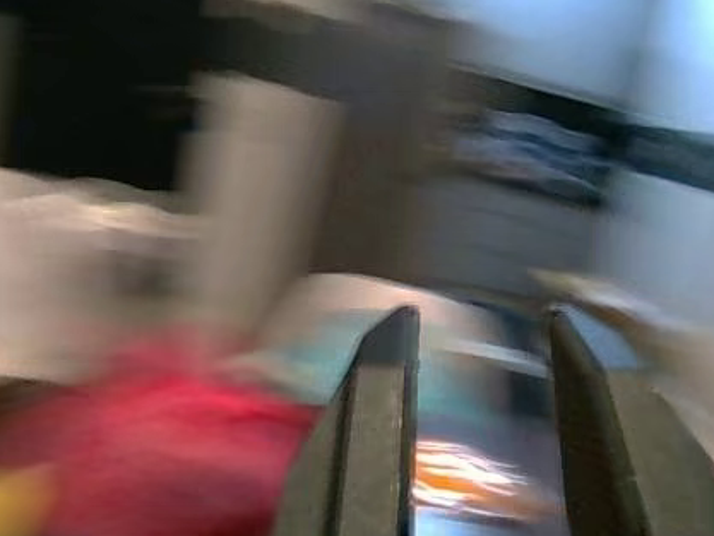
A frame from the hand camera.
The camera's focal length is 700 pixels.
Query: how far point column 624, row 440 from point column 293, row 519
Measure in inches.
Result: 1.4in
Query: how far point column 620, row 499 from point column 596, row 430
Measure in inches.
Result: 0.3in
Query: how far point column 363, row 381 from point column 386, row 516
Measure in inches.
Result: 0.7in
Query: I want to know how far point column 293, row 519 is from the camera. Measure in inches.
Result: 2.8in
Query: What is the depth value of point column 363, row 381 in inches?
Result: 3.3in
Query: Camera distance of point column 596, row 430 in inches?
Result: 3.1in
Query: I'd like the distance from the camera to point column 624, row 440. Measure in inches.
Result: 2.9in
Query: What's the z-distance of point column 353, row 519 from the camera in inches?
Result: 2.8in
